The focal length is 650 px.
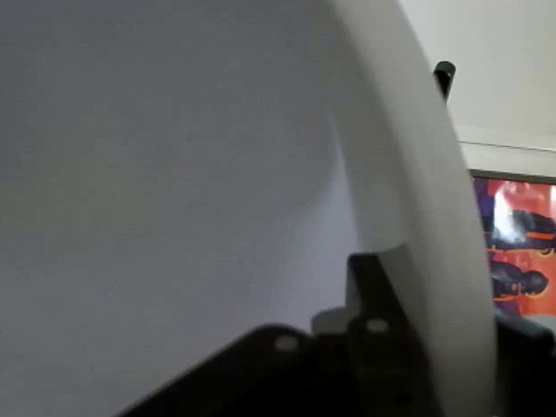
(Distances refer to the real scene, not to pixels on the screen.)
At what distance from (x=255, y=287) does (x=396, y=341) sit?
0.294 feet

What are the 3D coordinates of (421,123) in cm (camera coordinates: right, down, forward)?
(2.6, -1.5, 11.9)

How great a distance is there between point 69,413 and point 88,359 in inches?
0.73

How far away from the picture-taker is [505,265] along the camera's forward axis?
67.51 inches

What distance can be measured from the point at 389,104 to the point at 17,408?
0.165 m

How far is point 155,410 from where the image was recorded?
0.099 meters

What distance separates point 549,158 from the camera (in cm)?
177.1

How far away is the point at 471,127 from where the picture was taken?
178.2 centimetres

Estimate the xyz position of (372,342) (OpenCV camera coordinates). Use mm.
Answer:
(16, 23, 113)

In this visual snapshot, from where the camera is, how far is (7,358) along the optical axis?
0.706 feet

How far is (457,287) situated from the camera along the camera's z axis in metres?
0.121

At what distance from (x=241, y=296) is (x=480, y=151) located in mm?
1641

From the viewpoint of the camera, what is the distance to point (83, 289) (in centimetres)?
21.6

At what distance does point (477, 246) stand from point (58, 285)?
0.147 meters

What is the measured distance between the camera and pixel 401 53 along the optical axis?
118 millimetres

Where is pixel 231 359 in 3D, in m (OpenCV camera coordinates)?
(-0.008, 0.026, 0.113)

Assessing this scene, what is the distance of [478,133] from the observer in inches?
68.91
